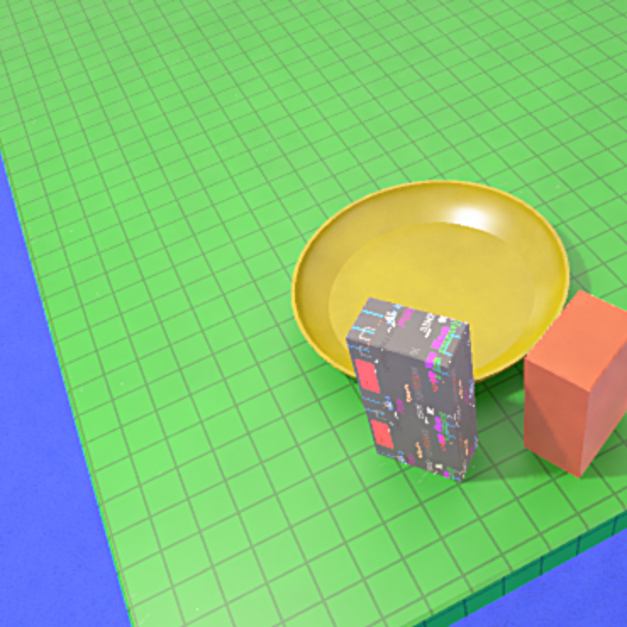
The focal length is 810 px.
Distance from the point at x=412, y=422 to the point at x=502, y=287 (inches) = 5.5 inches
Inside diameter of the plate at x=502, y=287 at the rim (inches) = 6.4 inches
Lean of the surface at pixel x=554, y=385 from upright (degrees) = 0 deg
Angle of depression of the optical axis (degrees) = 49 deg
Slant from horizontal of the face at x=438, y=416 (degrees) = 90 deg
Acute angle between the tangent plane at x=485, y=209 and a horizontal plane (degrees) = 44 deg
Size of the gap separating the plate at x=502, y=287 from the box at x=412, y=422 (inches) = 0.2 inches
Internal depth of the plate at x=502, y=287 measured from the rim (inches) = 0.8 inches
